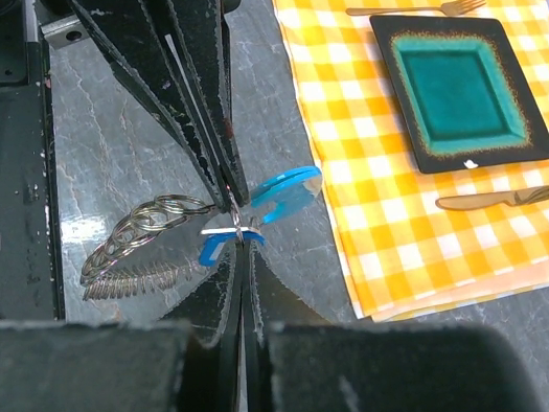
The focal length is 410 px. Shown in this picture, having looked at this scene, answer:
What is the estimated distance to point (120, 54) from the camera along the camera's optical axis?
110 mm

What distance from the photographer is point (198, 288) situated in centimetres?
10.1

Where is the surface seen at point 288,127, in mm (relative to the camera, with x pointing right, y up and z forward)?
(14, 85, 442)

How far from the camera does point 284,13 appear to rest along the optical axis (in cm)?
48.2

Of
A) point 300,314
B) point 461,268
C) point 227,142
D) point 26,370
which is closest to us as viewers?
point 26,370

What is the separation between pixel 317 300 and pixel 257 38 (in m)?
0.299

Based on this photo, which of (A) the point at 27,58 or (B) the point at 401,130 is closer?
(A) the point at 27,58

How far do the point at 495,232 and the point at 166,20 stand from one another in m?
0.463

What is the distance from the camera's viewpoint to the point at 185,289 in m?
0.360

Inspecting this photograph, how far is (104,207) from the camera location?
0.360 m

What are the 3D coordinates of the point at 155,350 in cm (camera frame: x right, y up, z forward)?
(-1.0, -1.2, 3.3)

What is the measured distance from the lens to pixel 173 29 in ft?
0.371

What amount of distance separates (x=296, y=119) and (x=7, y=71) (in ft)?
0.948

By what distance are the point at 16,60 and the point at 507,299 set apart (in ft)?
1.831

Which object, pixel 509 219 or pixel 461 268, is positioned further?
pixel 509 219

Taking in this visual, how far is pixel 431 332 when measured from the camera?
35mm

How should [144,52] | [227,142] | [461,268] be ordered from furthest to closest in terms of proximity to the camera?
[461,268], [227,142], [144,52]

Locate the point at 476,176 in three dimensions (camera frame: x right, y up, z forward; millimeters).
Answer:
(236, 35, 492)

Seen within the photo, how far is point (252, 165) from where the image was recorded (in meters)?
0.415

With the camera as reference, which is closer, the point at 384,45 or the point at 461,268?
the point at 461,268

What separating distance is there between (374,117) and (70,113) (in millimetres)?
325

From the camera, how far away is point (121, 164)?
37.6 centimetres

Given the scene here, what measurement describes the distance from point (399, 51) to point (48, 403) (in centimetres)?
54.1
